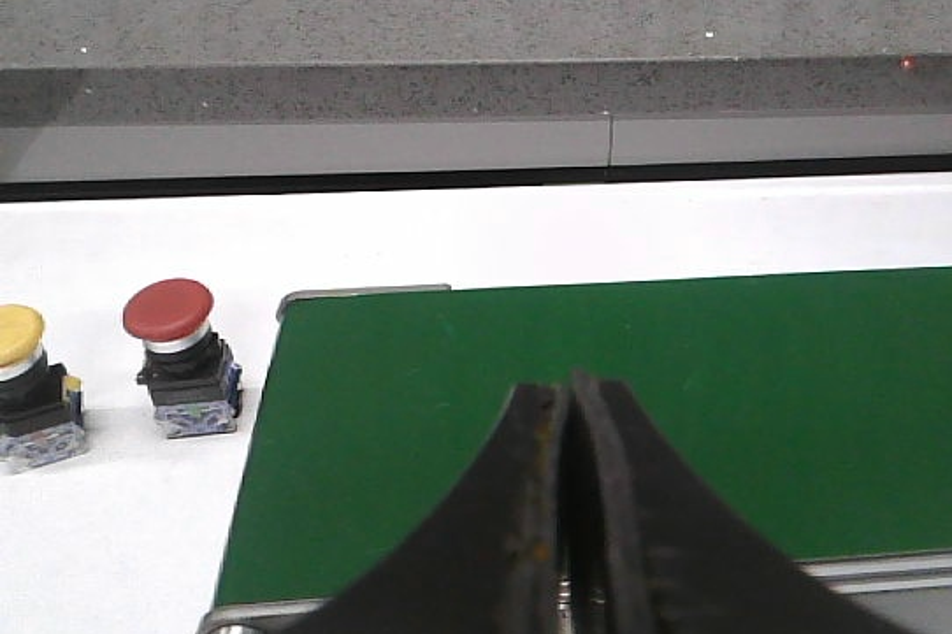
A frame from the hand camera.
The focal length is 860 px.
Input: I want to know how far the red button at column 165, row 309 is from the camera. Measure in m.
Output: About 0.389 m
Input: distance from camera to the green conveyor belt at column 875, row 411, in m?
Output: About 0.351 m
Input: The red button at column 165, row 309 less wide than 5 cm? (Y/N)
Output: Y
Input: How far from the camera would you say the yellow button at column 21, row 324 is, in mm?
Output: About 381 mm
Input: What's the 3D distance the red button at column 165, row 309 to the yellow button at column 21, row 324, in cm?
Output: About 6.0 cm
